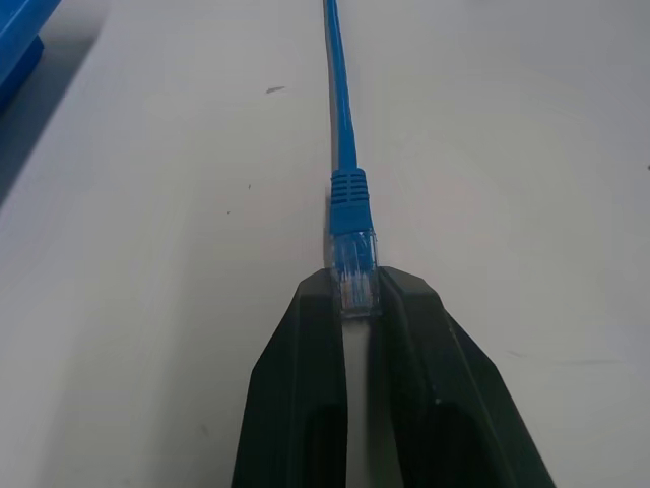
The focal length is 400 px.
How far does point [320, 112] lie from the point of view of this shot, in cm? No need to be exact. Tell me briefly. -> Measured from the camera, point [320, 112] is 13 cm away.
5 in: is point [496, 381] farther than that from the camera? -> no
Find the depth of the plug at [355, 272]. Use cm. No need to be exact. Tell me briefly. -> The distance between the lens and the plug at [355, 272] is 10 cm.
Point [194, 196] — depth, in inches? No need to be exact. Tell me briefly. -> The distance between the lens and point [194, 196] is 5 in.
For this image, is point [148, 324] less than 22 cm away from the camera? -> yes
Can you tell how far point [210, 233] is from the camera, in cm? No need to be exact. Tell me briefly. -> From the lens, point [210, 233] is about 11 cm away.
